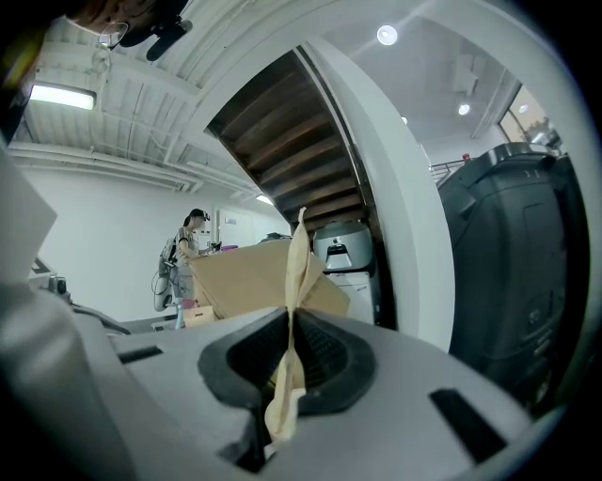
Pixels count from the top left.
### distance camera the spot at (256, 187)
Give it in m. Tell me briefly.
The camera sees the spot at (256, 187) at a depth of 2.660 m.

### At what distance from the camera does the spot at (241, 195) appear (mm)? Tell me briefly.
The spot at (241, 195) is at a depth of 2922 mm.

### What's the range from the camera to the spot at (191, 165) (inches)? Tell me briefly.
The spot at (191, 165) appears at a camera distance of 65.6 in.

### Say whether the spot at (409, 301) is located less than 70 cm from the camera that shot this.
yes

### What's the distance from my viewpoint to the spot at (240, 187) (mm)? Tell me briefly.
The z-distance from the camera to the spot at (240, 187) is 2505 mm.

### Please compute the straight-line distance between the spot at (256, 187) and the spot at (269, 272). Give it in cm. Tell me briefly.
Going straight from the spot at (256, 187) to the spot at (269, 272) covers 260.0 cm.

